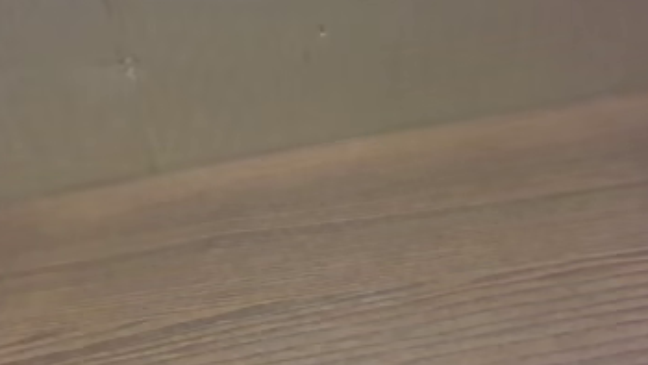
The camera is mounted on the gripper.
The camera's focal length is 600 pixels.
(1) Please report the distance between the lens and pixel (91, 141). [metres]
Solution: 0.620 m.
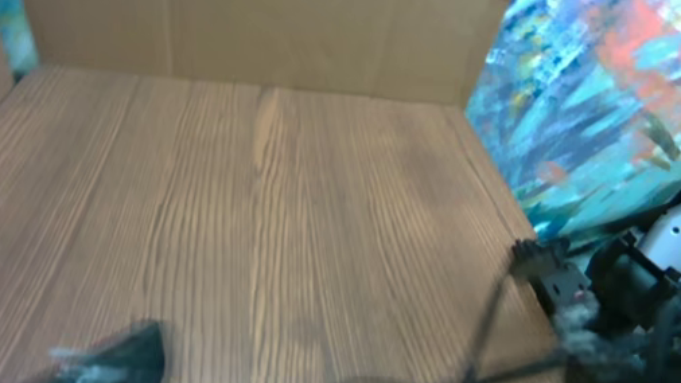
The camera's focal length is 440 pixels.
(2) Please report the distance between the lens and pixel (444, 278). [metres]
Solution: 0.570 m.
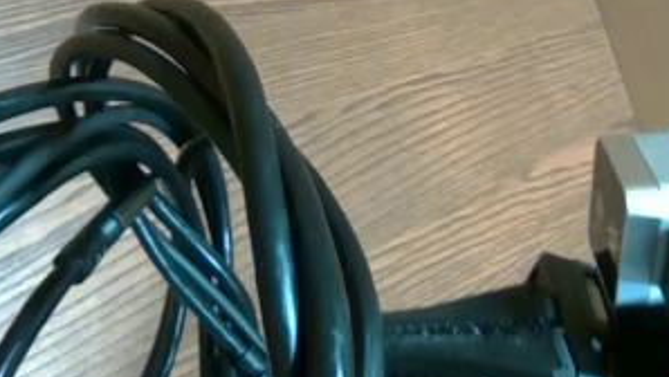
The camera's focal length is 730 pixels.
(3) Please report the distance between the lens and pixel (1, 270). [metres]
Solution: 0.405 m.
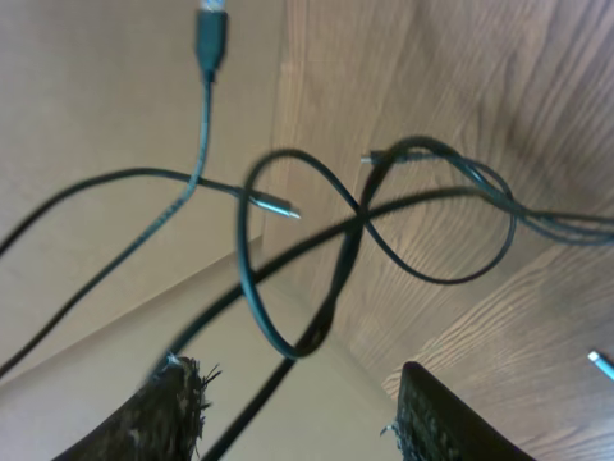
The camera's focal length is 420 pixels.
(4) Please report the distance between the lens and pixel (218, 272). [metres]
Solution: 0.868 m.
